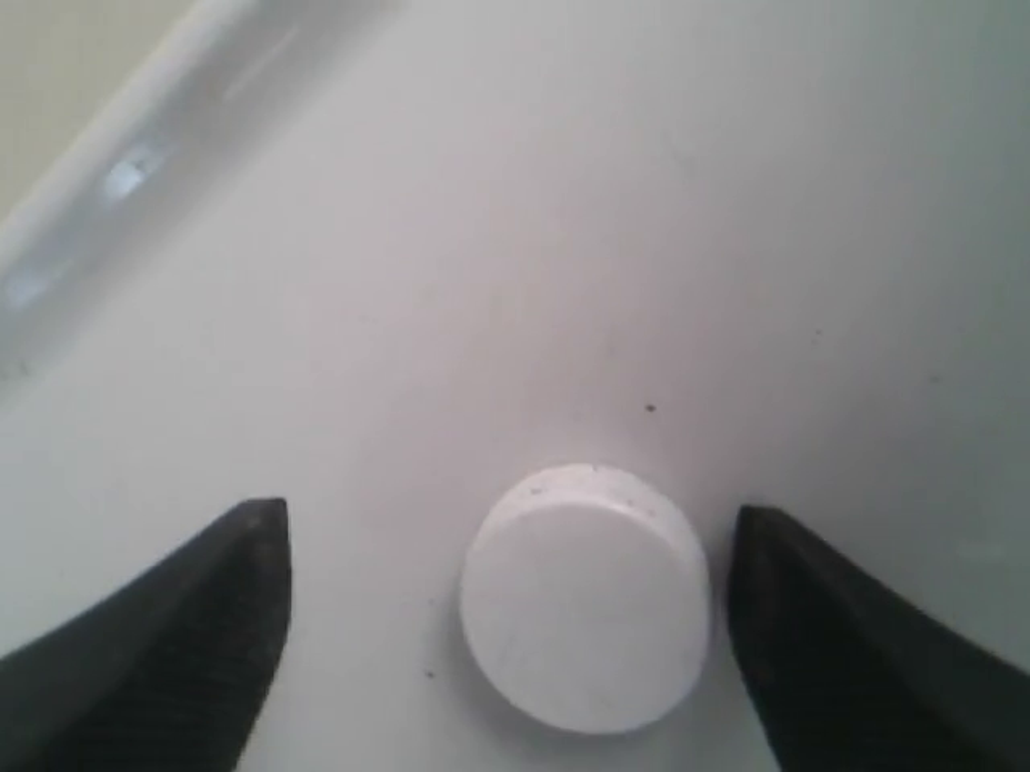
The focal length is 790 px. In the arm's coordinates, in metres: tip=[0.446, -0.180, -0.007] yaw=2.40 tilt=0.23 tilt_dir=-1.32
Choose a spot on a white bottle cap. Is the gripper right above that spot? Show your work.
White bottle cap: pixel (583, 600)
Going straight down, the gripper lands at: (530, 540)
Gap right in the image ~ 0.009 m
Gap up in the image ~ -0.010 m
Image right, in the arm's axes = (cos(yaw), sin(yaw)) = (cos(2.40), sin(2.40)) = (-0.737, 0.675)
Image up, in the arm's axes = (-sin(yaw), cos(yaw)) = (-0.675, -0.737)
Move = gap right * image right + gap up * image up = 0.009 * (-0.737, 0.675) + (-0.010) * (-0.675, -0.737) = (0.000, 0.013) m
Goal = tip + move = (0.446, -0.180) + (0.000, 0.013) = (0.446, -0.167) m
Distance to move = sqrt(0.000**2 + 0.013**2) = 0.013 m
Lined up (within 0.02 m)? 0.013 < 0.02, so yes
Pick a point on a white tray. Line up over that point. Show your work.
White tray: pixel (485, 242)
Going straight down, the gripper lands at: (530, 540)
Gap right in the image ~ -0.011 m
Gap up in the image ~ 0.046 m
Image right, in the arm's axes = (cos(yaw), sin(yaw)) = (cos(2.40), sin(2.40)) = (-0.737, 0.675)
Image up, in the arm's axes = (-sin(yaw), cos(yaw)) = (-0.675, -0.737)
Move = gap right * image right + gap up * image up = -0.011 * (-0.737, 0.675) + 0.046 * (-0.675, -0.737) = (-0.023, -0.041) m
Goal = tip + move = (0.446, -0.180) + (-0.023, -0.041) = (0.423, -0.221) m
Distance to move = sqrt((-0.023)**2 + (-0.041)**2) = 0.047 m
Lined up before the move (within 0.02 m)? 0.047 >= 0.02, so no
